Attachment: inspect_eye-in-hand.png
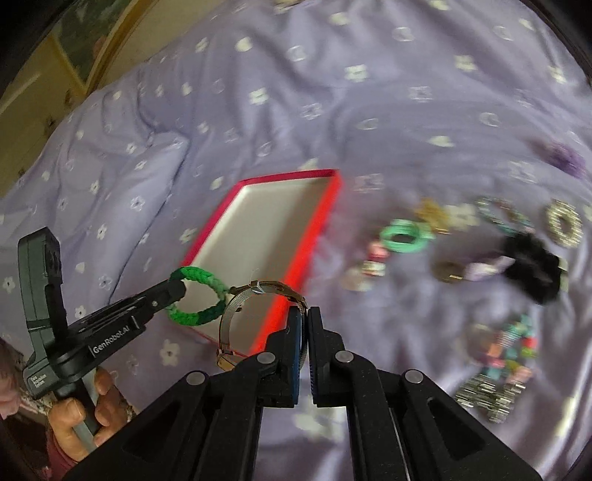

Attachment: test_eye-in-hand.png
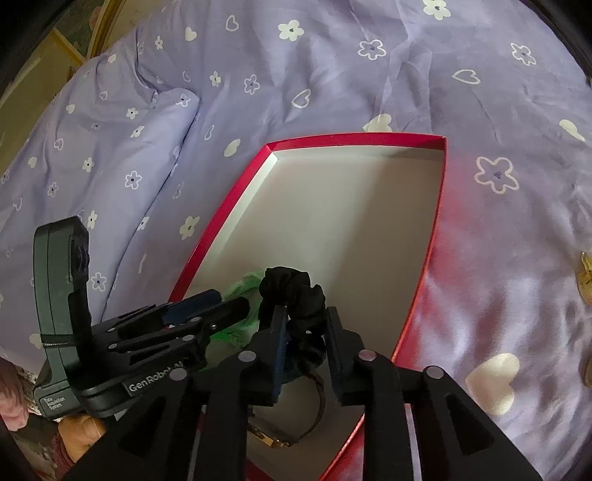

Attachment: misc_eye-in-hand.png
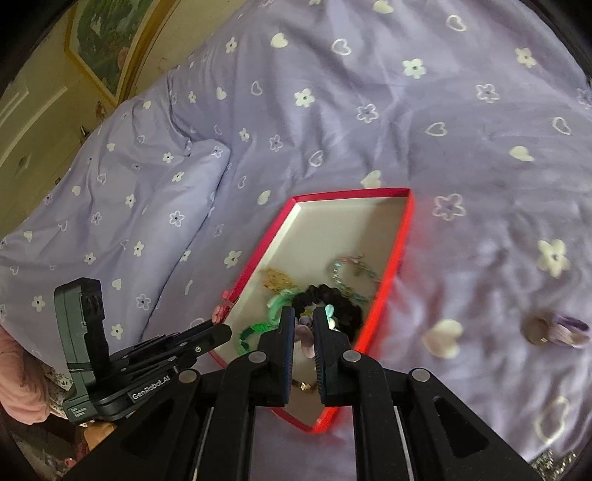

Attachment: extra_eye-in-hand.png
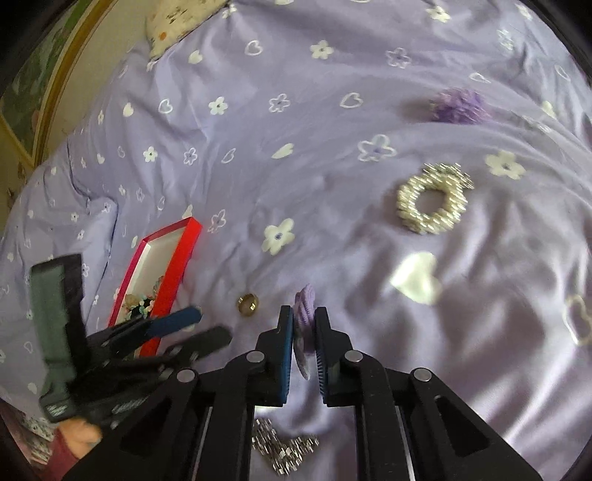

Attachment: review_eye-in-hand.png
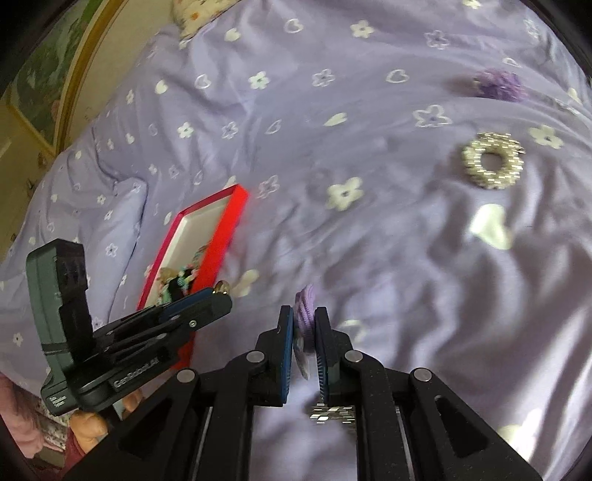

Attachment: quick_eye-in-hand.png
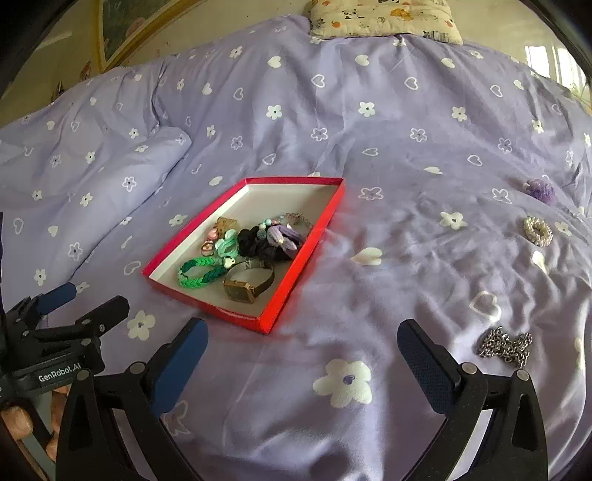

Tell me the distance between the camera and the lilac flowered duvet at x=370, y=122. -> 0.471 meters
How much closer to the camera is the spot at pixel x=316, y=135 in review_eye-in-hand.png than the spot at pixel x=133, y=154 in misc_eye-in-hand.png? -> 0.312 meters
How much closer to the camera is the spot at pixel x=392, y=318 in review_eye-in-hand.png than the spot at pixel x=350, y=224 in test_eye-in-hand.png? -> 0.045 meters
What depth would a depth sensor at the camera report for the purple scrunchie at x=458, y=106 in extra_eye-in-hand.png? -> 0.169 meters
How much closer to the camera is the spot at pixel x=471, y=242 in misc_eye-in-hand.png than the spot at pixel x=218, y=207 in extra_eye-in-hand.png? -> 0.164 meters
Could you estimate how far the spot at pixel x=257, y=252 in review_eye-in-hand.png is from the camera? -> 0.259 meters
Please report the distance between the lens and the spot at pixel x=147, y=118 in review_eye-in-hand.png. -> 0.454 meters
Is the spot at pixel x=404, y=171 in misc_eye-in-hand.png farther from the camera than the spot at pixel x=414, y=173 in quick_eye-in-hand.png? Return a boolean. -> false
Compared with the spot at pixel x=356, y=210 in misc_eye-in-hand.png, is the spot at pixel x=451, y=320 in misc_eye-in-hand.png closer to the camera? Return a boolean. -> true
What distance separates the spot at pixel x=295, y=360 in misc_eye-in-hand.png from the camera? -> 0.230 meters
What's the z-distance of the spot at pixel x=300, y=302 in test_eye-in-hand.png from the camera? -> 0.123 meters
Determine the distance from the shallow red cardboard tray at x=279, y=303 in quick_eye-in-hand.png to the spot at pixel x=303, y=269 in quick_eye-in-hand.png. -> 0.054 meters
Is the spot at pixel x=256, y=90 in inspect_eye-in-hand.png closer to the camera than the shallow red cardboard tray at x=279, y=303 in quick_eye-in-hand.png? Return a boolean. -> false
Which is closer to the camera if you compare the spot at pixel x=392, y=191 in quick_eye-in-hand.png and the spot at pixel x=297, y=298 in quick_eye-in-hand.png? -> the spot at pixel x=297, y=298 in quick_eye-in-hand.png
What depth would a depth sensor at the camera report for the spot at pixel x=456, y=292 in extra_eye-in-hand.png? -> 0.123 meters
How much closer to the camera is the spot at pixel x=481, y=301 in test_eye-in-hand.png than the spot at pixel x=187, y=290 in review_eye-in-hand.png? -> 0.185 meters
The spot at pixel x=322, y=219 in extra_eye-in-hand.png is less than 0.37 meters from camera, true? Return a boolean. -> true
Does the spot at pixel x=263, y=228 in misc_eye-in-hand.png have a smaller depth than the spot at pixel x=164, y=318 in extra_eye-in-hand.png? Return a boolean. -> false
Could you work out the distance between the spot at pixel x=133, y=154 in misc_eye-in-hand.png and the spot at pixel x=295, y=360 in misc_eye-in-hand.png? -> 0.867 meters
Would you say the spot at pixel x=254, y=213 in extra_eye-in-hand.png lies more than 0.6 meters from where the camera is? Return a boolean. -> false
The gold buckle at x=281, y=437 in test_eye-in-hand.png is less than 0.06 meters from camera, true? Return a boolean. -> false
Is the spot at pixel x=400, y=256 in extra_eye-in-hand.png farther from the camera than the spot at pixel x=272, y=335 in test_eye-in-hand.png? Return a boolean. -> true
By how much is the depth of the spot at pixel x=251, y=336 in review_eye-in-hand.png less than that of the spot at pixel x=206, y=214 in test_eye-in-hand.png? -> 0.110 meters
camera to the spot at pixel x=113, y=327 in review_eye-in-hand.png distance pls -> 0.143 meters
